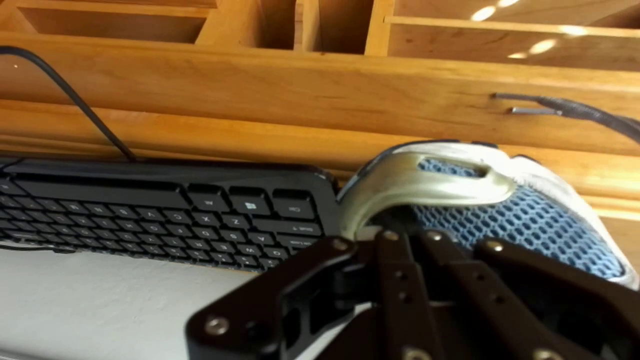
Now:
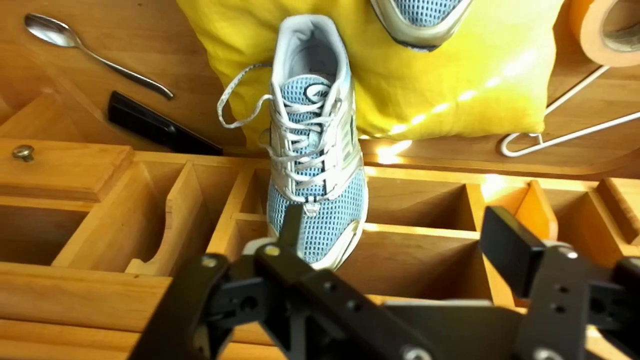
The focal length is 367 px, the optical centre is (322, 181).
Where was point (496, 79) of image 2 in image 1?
out of view
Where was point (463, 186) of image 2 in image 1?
out of view
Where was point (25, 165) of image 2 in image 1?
out of view
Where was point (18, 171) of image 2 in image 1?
out of view
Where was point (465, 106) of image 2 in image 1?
out of view
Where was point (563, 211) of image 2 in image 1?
out of view
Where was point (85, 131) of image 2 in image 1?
out of view
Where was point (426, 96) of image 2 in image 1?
out of view
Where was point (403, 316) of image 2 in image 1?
on the gripper
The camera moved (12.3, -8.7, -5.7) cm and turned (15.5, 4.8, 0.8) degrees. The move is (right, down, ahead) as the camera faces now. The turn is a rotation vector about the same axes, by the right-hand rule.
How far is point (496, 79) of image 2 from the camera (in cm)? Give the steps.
Same point in image 1: out of view, so can't triangulate
Depth by eye ≈ 38.8 cm
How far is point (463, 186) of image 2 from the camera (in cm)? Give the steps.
Same point in image 1: out of view, so can't triangulate
Depth by eye ≈ 43.9 cm
